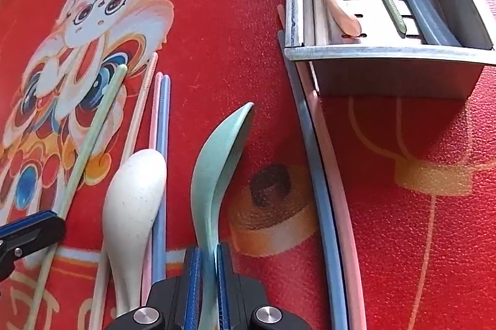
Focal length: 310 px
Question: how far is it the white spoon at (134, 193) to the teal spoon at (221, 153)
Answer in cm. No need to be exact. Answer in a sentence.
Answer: It comes to 5 centimeters.

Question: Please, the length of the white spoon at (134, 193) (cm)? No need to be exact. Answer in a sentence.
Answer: It measures roughly 7 centimeters.

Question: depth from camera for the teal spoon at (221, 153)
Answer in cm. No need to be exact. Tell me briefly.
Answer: Around 13 centimeters.

